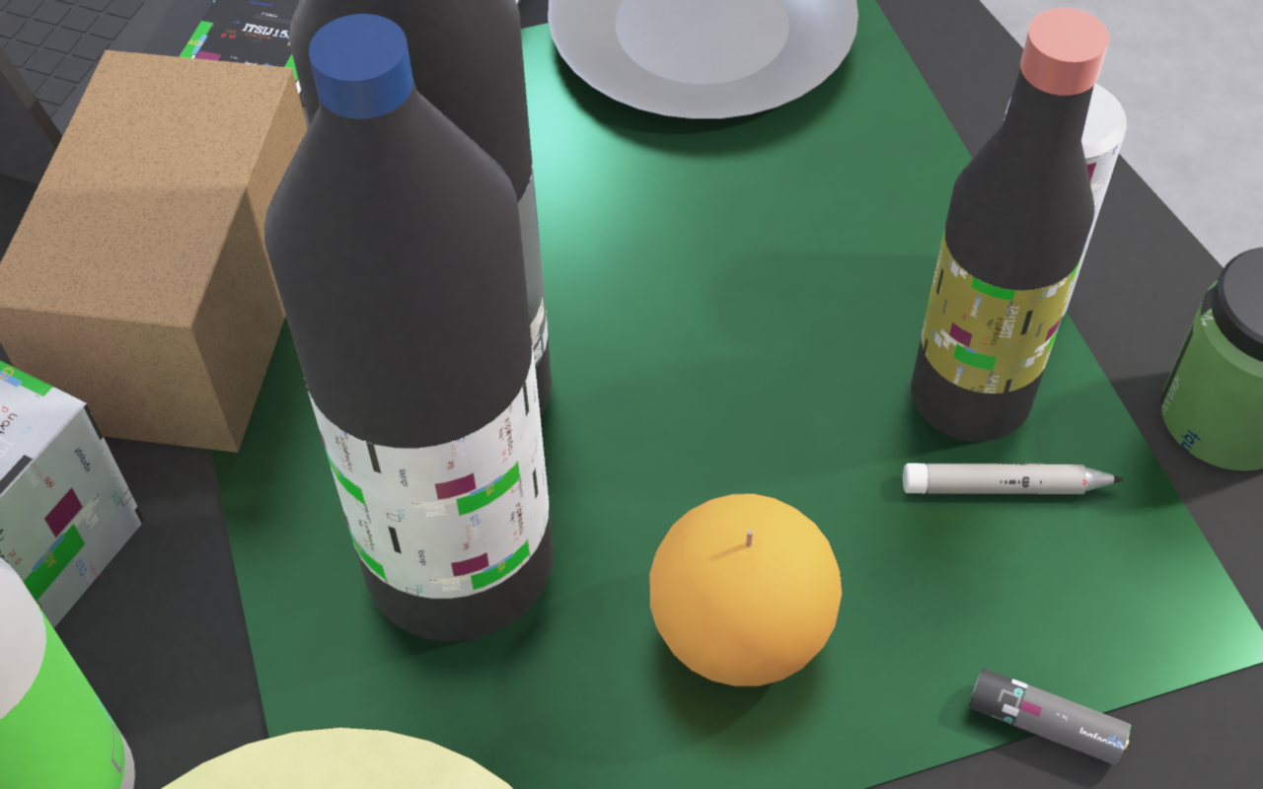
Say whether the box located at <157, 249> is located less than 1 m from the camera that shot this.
yep

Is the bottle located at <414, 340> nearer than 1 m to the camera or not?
yep

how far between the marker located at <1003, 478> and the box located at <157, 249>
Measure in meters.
about 0.402 m

